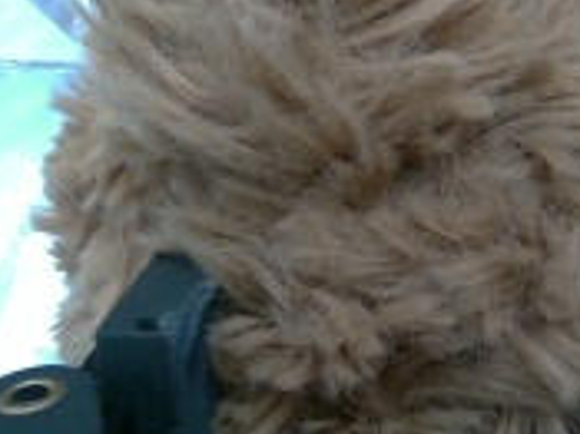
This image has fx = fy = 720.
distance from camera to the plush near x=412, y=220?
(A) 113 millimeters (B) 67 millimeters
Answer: B
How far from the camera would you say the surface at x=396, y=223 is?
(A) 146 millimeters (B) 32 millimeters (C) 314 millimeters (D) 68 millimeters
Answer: D
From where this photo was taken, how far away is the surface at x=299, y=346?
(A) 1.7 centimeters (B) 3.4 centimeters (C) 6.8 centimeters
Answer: C
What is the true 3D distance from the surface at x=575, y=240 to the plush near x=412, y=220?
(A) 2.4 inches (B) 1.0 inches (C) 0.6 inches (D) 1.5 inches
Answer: C
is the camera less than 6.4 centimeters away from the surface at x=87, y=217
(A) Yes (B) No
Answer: B
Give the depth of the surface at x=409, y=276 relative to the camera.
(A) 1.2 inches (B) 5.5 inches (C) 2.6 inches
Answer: C
